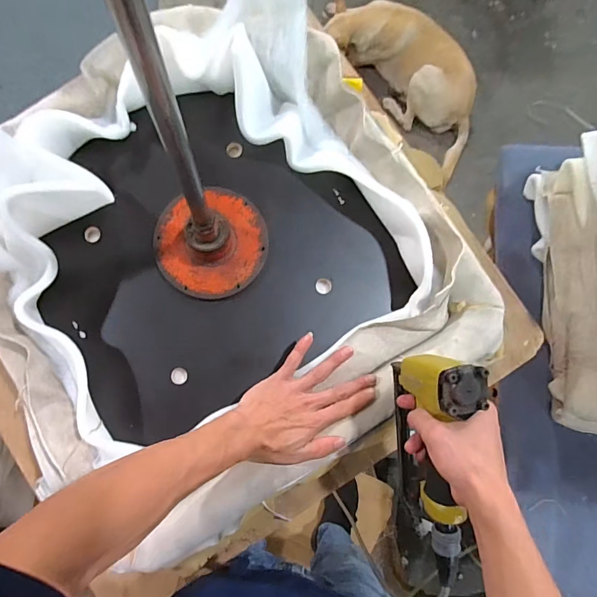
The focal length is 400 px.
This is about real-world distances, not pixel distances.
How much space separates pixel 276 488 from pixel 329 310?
9.18 inches

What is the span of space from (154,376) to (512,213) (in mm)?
862

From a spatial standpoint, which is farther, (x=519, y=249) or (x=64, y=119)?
(x=519, y=249)

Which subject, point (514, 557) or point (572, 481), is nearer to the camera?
point (514, 557)

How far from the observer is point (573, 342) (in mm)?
821

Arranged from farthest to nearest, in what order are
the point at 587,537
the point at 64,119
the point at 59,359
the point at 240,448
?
1. the point at 587,537
2. the point at 64,119
3. the point at 59,359
4. the point at 240,448

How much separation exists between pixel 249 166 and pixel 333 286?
7.80 inches

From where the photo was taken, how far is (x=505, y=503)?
1.109ft

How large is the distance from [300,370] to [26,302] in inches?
12.77

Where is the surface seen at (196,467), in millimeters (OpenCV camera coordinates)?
(-97, 161, 355)

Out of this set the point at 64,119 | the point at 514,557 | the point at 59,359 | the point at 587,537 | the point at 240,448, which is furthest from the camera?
the point at 587,537

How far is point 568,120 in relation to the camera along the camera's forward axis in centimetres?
195.3

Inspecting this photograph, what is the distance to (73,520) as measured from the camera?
263 mm

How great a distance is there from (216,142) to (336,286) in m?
0.252

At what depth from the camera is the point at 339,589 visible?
1.627ft

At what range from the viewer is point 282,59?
1.787 feet

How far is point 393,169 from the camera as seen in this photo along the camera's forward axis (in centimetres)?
55.2

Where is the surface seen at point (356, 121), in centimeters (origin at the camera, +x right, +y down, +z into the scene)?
(6.8, -21.3, 55.2)

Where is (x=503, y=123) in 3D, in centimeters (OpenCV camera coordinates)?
(93.4, -78.0, 211.8)

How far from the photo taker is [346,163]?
55.9 centimetres

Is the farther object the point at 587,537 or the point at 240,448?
the point at 587,537

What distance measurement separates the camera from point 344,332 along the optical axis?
20.56 inches

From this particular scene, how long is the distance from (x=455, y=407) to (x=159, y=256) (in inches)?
15.11
